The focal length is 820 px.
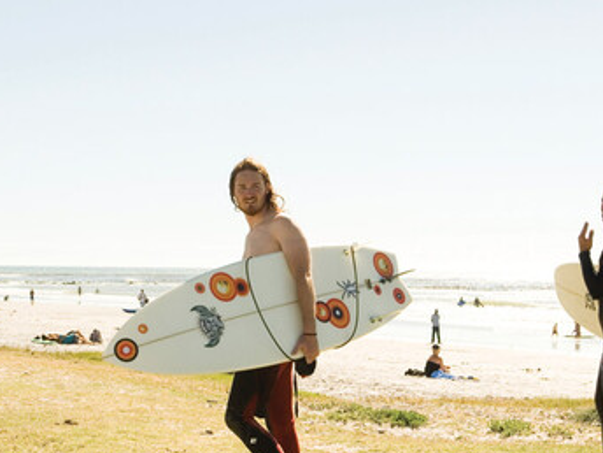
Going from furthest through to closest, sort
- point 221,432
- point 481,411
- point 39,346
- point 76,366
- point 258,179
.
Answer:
point 39,346 → point 76,366 → point 481,411 → point 221,432 → point 258,179

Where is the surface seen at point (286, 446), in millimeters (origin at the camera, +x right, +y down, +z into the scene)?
(-101, 1494, 5538)

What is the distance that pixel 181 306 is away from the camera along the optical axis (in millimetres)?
5792

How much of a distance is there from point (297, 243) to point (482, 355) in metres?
34.6

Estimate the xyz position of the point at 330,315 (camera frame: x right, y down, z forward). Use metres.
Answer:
(0.21, 0.64, 5.93)

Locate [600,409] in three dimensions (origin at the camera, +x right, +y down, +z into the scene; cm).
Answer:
(234, 143, 634)

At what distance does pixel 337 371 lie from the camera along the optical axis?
27.0 m

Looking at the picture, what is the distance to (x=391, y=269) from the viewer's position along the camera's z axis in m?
6.36

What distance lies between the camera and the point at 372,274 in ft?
20.5

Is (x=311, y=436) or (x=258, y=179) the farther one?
(x=311, y=436)

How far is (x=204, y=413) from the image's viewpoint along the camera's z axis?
10.6 meters

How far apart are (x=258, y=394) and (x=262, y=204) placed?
1242mm

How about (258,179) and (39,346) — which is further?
(39,346)

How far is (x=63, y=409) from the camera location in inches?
386

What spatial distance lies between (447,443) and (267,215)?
15.4 ft

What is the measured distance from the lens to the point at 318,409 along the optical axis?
11.8m

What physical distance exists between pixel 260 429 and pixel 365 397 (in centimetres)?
1346

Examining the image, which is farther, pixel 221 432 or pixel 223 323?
pixel 221 432

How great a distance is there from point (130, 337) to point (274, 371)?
1.06 metres

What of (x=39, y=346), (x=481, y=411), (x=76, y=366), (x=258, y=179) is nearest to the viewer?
(x=258, y=179)

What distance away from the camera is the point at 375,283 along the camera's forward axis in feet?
20.5

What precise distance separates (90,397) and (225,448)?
3875 millimetres

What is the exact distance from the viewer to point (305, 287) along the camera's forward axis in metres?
5.25
